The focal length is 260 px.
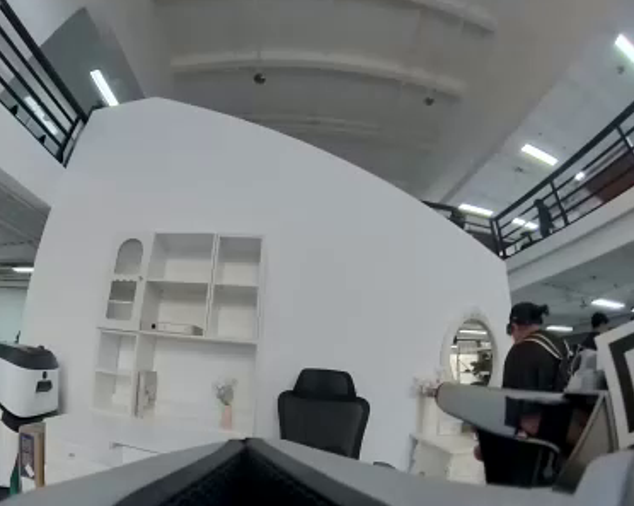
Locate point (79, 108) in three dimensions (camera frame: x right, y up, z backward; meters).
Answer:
(-2.517, 1.876, -2.080)

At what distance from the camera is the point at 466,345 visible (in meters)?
1.784

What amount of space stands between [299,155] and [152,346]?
1.866m

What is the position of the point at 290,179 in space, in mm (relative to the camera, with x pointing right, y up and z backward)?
(-194, 582, -2064)

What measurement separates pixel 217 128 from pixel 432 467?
3048 mm

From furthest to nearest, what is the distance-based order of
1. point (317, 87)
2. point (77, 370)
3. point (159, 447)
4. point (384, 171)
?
point (384, 171), point (317, 87), point (77, 370), point (159, 447)

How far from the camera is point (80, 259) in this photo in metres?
1.495

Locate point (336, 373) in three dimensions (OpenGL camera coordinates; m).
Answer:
(0.140, -0.703, -1.429)

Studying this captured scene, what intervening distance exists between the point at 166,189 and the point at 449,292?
91.33 inches

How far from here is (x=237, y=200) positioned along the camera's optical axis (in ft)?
6.256

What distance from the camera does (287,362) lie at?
1496 mm

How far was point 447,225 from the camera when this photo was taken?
7.149ft

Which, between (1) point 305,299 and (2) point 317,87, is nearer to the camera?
(1) point 305,299

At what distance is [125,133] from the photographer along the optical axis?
6.793 ft

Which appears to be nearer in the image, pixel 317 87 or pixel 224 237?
pixel 224 237

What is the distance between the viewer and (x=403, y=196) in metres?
2.201

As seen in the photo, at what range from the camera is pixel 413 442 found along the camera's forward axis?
4.700 ft

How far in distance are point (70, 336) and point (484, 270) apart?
10.843 ft

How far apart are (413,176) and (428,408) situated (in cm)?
552.2

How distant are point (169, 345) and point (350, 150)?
5629mm

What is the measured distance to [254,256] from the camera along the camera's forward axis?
5.722ft

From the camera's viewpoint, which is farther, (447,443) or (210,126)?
(210,126)

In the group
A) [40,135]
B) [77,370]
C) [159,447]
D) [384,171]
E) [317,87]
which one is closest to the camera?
[159,447]
